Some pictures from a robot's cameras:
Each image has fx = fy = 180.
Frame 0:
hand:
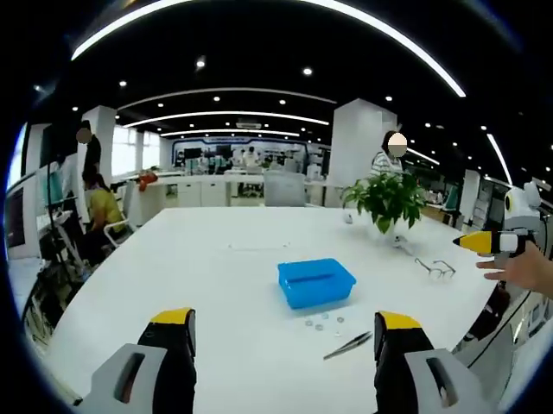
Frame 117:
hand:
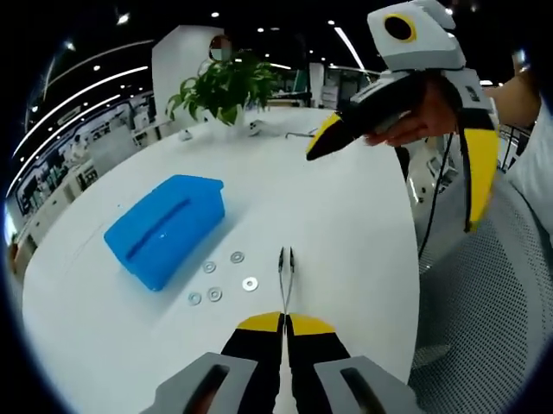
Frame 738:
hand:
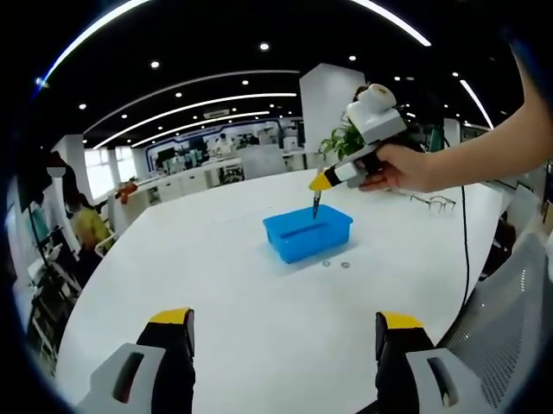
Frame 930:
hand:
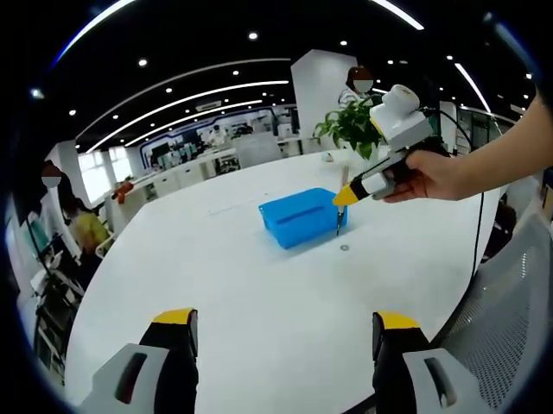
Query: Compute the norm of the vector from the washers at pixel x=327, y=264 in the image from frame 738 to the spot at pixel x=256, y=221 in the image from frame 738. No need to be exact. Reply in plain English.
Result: Close to 0.3m.
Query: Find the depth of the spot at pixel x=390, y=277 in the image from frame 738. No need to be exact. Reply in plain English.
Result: Roughly 0.3m.
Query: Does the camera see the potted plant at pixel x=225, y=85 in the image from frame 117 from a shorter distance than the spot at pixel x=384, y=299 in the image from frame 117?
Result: no
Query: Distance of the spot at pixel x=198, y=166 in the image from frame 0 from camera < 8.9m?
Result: yes
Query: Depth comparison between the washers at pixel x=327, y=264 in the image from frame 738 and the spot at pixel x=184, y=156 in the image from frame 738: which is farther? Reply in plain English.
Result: That would be the spot at pixel x=184, y=156 in the image from frame 738.
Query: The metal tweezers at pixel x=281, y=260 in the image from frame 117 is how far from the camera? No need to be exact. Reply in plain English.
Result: Somewhere near 0.2m.
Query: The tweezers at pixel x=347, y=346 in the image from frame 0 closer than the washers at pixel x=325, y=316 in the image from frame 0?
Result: yes
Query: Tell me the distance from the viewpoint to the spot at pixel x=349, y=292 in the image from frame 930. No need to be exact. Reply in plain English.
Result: 0.2m.
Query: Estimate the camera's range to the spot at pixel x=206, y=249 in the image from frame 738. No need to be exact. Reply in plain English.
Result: Roughly 0.4m.
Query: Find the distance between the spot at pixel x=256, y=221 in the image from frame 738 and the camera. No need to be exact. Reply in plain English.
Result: 0.5m from the camera.
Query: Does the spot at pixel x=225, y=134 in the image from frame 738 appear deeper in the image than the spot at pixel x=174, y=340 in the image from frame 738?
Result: yes
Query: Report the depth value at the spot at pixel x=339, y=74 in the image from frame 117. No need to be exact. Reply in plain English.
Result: The camera is 4.1m from the spot at pixel x=339, y=74 in the image from frame 117.
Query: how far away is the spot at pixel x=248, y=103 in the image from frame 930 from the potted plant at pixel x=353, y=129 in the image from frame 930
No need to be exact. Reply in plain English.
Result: I get 5.0m.
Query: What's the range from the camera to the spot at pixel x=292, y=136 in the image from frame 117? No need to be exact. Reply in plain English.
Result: The camera is 0.6m from the spot at pixel x=292, y=136 in the image from frame 117.
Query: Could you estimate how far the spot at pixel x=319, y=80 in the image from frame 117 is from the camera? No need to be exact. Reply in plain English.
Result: Somewhere near 4.4m.
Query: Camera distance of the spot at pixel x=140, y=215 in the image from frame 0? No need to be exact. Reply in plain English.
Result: It's about 2.3m away.
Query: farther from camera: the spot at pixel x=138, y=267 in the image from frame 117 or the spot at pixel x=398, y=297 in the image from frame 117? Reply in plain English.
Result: The spot at pixel x=398, y=297 in the image from frame 117, it's more distant.
